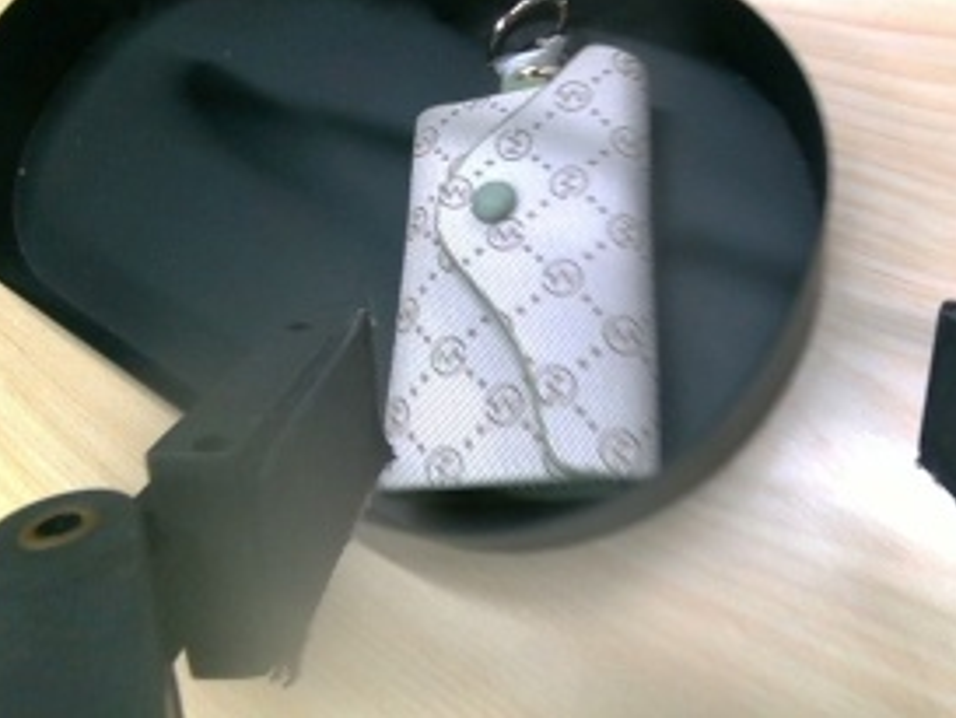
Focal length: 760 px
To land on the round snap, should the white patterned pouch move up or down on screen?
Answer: up
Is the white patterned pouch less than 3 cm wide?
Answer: no
